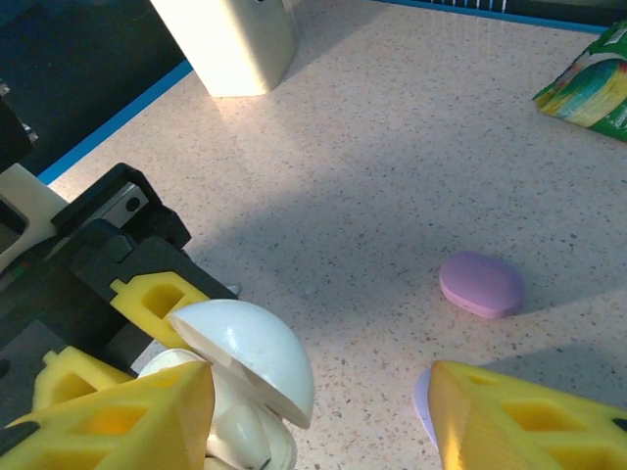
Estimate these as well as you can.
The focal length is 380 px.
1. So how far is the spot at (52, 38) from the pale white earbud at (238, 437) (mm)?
Measured in 3D, the distance from the spot at (52, 38) to the pale white earbud at (238, 437) is 672 millimeters.
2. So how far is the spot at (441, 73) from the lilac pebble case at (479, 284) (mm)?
Measured in 3D, the distance from the spot at (441, 73) to the lilac pebble case at (479, 284) is 292 millimeters.
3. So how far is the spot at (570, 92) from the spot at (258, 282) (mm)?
Measured in 3D, the distance from the spot at (570, 92) to the spot at (258, 282) is 334 millimeters.
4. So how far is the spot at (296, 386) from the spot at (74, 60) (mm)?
Measured in 3D, the distance from the spot at (296, 386) to the spot at (74, 60) is 683 millimeters.
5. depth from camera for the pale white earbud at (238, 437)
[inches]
The pale white earbud at (238, 437) sits 3.7 inches from the camera.
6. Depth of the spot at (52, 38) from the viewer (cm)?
The camera is separated from the spot at (52, 38) by 54.9 centimeters.
